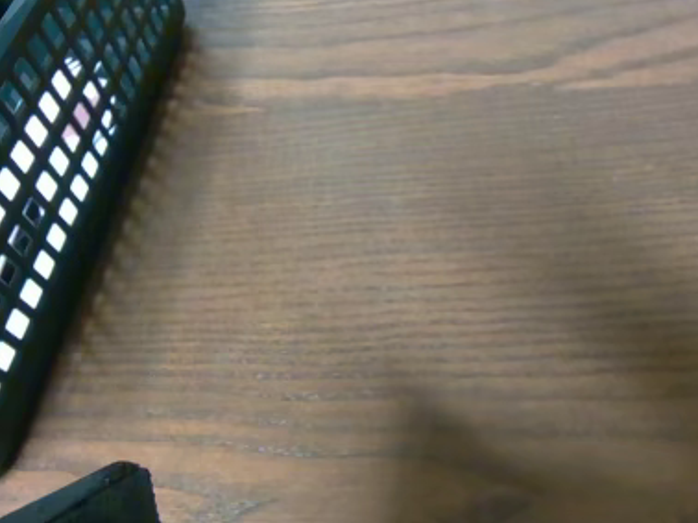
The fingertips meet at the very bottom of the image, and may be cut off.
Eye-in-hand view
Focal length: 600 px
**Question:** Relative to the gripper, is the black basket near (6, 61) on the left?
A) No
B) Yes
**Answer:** B) Yes

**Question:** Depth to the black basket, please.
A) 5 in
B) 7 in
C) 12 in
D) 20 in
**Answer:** B) 7 in

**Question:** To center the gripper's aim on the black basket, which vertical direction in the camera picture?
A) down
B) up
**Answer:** B) up

